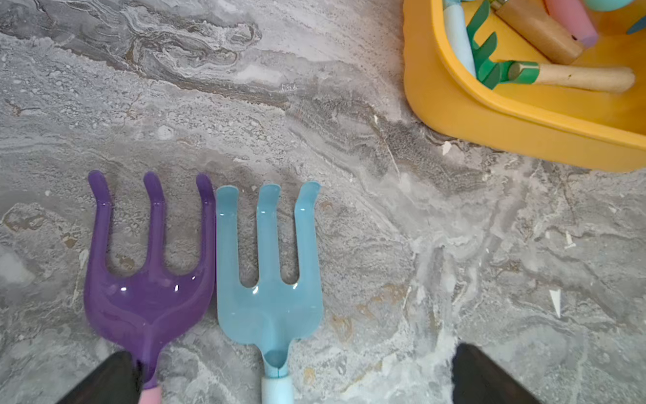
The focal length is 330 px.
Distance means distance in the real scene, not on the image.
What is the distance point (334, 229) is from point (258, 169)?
0.07 meters

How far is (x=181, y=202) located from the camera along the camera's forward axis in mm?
204

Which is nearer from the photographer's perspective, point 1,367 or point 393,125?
point 1,367

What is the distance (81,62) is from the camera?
0.672 ft

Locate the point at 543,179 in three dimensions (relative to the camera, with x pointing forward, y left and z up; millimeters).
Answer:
(288, -179, 19)

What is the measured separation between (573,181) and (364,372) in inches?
9.14

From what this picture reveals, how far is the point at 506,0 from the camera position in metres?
0.30

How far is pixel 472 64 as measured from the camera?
0.856 feet

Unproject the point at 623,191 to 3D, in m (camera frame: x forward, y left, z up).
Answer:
(0.309, -0.257, 0.011)

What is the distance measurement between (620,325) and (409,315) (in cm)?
17.0

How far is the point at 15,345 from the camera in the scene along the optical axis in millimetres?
165

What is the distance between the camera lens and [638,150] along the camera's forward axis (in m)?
0.23

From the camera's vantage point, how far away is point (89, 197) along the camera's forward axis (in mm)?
190

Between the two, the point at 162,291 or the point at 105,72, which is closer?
the point at 162,291

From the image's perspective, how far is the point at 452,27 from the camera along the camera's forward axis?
26.7cm

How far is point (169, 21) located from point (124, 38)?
34 millimetres

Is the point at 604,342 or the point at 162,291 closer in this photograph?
the point at 162,291

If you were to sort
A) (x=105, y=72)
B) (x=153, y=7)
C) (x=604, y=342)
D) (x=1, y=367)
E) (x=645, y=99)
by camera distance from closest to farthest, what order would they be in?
(x=1, y=367) → (x=105, y=72) → (x=153, y=7) → (x=604, y=342) → (x=645, y=99)

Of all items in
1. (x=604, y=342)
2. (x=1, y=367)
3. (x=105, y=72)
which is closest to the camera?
(x=1, y=367)

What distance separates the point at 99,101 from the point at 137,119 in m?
0.03

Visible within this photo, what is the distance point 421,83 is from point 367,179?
73mm

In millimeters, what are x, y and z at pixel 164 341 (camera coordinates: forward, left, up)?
(175, 86, -69)

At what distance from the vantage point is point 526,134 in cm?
23.4
